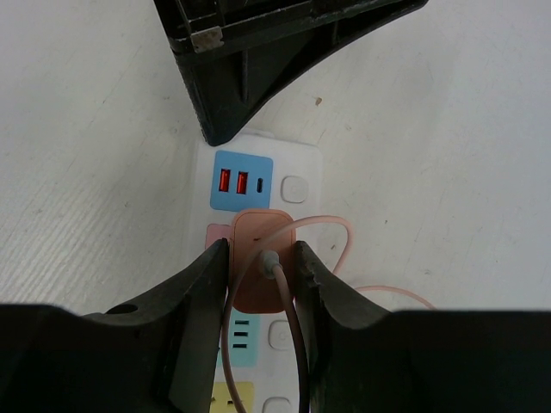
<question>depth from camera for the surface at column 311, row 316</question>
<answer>It's roughly 3.4 in from the lens.</answer>
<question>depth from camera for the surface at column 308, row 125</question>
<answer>It's roughly 9.4 in from the lens.</answer>
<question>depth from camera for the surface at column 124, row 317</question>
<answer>It's roughly 2.7 in from the lens.</answer>
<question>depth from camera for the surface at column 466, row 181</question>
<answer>It's roughly 10.8 in from the lens.</answer>
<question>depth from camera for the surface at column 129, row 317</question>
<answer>It's roughly 2.7 in from the lens.</answer>
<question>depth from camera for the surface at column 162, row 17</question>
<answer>It's roughly 4.1 in from the lens.</answer>
